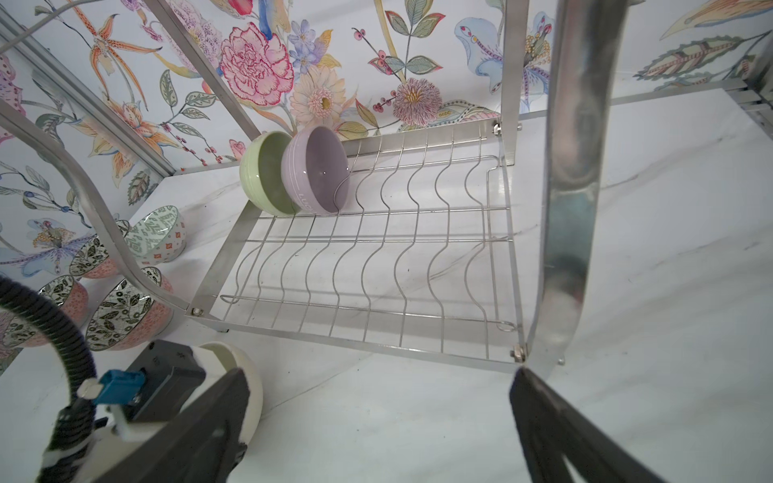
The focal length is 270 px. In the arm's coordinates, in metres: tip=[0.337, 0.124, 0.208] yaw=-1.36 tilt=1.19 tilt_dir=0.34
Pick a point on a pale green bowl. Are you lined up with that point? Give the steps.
Pale green bowl: at (261, 185)
Spot straight below the gripper: (442, 435)
Error right in the image ≈ -0.178 m
Error up in the image ≈ 0.245 m
Image right, in the arm's axes = (cos(yaw), sin(yaw)) = (cos(-1.36), sin(-1.36)) = (0.209, -0.978)
Image up, in the arm's axes = (-sin(yaw), cos(yaw)) = (0.978, 0.209)
Move = error right * image right + error up * image up = -0.178 * (0.209, -0.978) + 0.245 * (0.978, 0.209) = (0.202, 0.225) m
Target = tip + move = (0.337, 0.124) + (0.202, 0.225) = (0.539, 0.349) m
Distance to move = sqrt(0.202^2 + 0.225^2) = 0.302 m
Lined up (within 0.02 m)? 0.302 >= 0.02, so no
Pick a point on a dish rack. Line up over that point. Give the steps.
Dish rack: at (395, 275)
Spot straight below the gripper: (442, 435)
Error right in the image ≈ -0.031 m
Error up in the image ≈ 0.154 m
Image right, in the arm's axes = (cos(yaw), sin(yaw)) = (cos(-1.36), sin(-1.36)) = (0.209, -0.978)
Image up, in the arm's axes = (-sin(yaw), cos(yaw)) = (0.978, 0.209)
Move = error right * image right + error up * image up = -0.031 * (0.209, -0.978) + 0.154 * (0.978, 0.209) = (0.144, 0.063) m
Target = tip + move = (0.337, 0.124) + (0.144, 0.063) = (0.481, 0.187) m
Distance to move = sqrt(0.144^2 + 0.063^2) = 0.157 m
Lined up before the move (within 0.02 m)? 0.157 >= 0.02, so no
